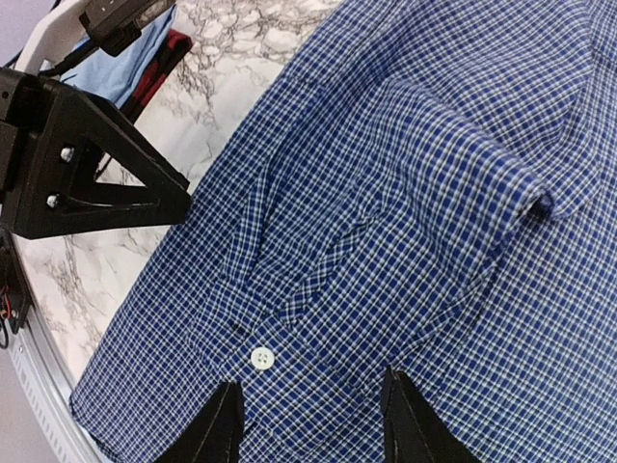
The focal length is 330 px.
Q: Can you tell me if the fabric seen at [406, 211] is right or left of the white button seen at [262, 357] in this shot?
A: right
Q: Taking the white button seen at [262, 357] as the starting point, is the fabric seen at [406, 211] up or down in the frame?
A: up
